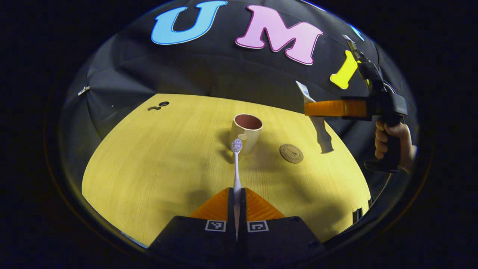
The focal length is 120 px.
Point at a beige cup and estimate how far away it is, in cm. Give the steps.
Pixel: (246, 122)
Endpoints: (231, 129), (257, 139)
Apparent span = √((257 − 231)² + (139 − 129)²) = 28 px
Physical span ≈ 7.1 cm
Depth = focal length × physical span ÷ apparent span = 120 × 7.1 ÷ 28 = 30.4 cm
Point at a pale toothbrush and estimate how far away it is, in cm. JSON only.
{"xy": [236, 147], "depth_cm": 17.4}
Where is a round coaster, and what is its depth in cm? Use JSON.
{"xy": [291, 152], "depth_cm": 37.2}
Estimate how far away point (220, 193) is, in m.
0.12
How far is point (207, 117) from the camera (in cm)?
44.0
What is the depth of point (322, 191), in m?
0.26
